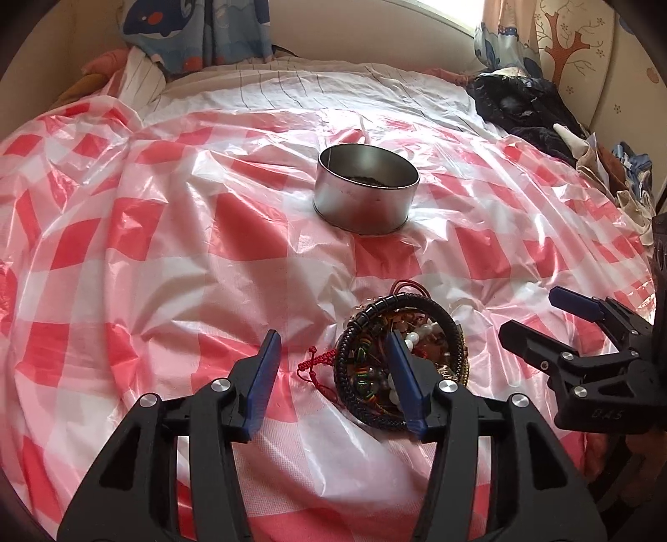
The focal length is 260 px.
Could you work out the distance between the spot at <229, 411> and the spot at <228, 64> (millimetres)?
934 millimetres
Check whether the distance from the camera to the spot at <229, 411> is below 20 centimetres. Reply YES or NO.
YES
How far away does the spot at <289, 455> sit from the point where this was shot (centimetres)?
8.8 centimetres
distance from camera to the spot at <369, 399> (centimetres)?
11.9 centimetres
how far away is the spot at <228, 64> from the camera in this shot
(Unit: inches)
23.0 inches
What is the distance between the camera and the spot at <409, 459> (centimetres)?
9.8 centimetres
